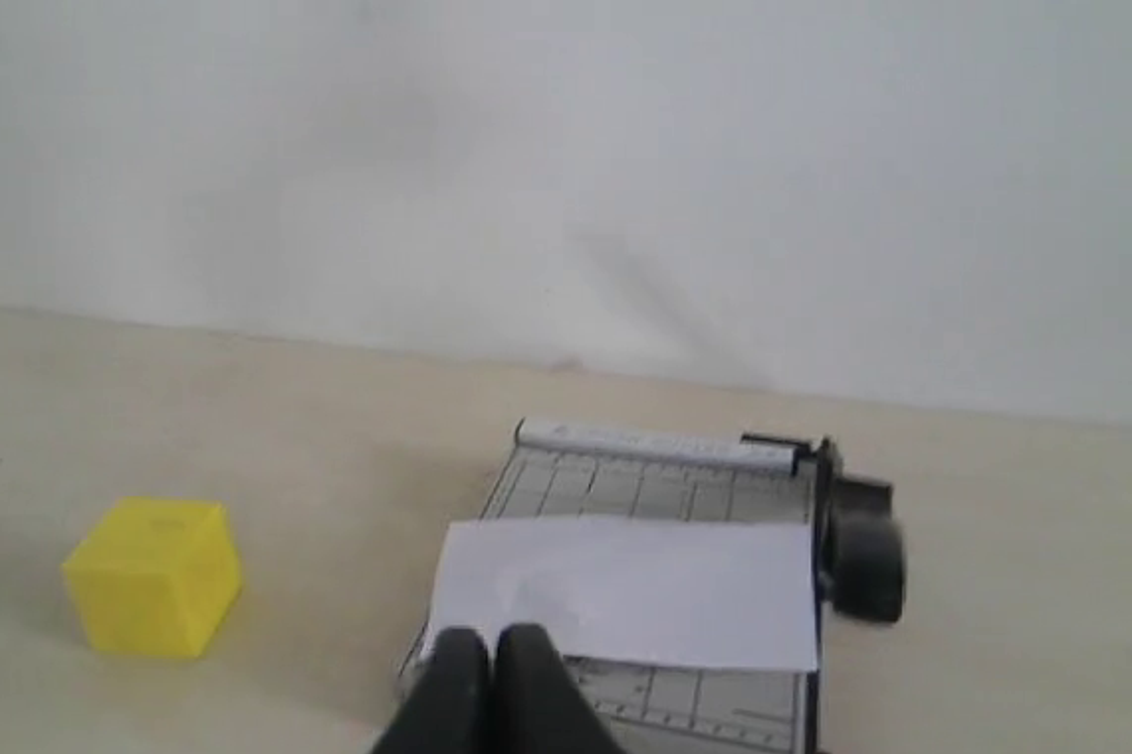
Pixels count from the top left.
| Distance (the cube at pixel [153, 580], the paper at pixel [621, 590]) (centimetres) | 23.2 |
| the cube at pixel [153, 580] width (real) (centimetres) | 9.2 |
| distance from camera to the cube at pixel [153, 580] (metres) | 0.488 |
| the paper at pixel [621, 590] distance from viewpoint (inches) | 18.9 |
